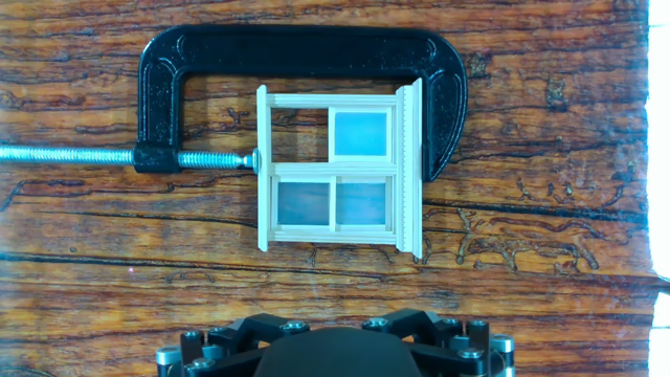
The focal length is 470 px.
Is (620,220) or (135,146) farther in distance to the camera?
(620,220)

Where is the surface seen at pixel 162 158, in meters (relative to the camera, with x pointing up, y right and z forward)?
(0.033, -0.157, 0.422)

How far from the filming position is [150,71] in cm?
43.1

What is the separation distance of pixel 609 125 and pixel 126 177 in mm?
460

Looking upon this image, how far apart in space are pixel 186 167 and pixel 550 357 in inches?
15.18

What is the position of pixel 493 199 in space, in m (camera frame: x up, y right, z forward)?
(-0.004, 0.147, 0.452)

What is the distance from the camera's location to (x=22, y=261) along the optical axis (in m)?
0.446

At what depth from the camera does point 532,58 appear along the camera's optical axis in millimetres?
449

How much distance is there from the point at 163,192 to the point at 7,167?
147mm

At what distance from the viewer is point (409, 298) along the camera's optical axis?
452 millimetres

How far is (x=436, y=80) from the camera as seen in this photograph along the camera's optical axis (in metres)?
0.432

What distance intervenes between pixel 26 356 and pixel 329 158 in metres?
0.343

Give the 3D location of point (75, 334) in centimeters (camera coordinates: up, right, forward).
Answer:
(-13.1, -24.9, 44.8)

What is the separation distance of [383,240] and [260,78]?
19.1 cm

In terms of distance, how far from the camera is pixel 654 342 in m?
0.455

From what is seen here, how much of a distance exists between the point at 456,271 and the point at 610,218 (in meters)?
0.155

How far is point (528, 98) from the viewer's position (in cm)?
45.0

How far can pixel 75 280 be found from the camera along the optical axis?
1.465ft

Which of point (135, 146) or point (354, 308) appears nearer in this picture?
point (135, 146)

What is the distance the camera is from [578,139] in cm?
45.2
